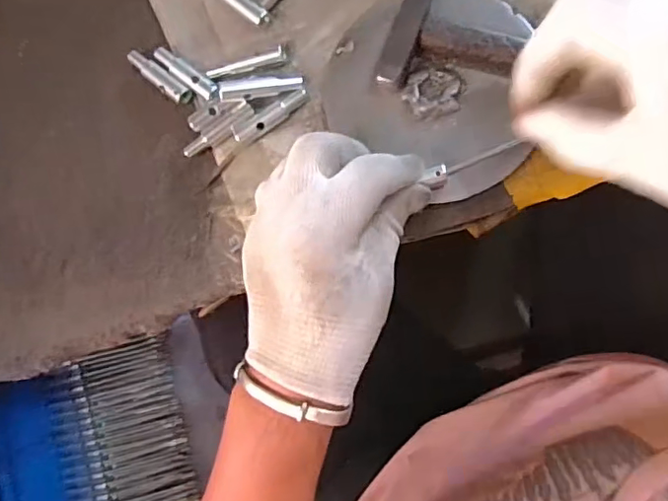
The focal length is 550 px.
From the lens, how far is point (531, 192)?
0.31 metres

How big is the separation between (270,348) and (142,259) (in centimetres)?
43.6

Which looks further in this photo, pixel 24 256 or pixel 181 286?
pixel 181 286

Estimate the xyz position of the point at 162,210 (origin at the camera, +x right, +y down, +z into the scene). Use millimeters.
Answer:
(-206, -48, 668)

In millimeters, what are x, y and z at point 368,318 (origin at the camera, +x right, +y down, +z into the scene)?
(17, 33, 273)

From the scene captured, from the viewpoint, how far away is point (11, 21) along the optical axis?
0.46 metres

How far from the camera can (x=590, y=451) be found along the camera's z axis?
27.8 centimetres

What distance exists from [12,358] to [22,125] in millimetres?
226

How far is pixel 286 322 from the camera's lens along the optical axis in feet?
0.88

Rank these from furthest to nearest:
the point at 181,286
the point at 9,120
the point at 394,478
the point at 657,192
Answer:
the point at 181,286, the point at 9,120, the point at 394,478, the point at 657,192

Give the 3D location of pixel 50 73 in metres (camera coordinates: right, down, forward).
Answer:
(-0.265, -0.166, 0.517)

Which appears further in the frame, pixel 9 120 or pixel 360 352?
pixel 9 120

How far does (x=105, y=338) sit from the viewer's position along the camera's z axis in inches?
25.18

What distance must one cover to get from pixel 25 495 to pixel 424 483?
0.45m

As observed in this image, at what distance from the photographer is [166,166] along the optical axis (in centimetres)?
65.8

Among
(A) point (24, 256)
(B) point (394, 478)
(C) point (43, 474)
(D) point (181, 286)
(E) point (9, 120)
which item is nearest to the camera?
(B) point (394, 478)

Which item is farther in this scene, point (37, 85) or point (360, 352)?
point (37, 85)

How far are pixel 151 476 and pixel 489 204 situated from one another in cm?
56.5

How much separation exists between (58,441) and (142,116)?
368 mm

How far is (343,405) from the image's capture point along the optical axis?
28.3 centimetres

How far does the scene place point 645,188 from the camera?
0.731 feet

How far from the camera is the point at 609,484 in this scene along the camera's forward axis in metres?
0.25

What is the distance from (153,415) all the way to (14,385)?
173 mm
